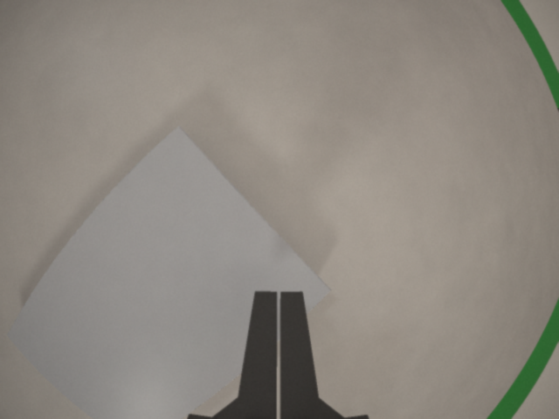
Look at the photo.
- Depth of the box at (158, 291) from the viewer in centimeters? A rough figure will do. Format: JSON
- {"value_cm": 12}
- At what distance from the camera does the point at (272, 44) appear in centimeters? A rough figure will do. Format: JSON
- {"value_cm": 15}
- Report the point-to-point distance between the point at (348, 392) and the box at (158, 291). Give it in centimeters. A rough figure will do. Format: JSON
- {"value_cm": 16}
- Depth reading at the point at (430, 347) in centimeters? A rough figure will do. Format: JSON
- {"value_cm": 19}
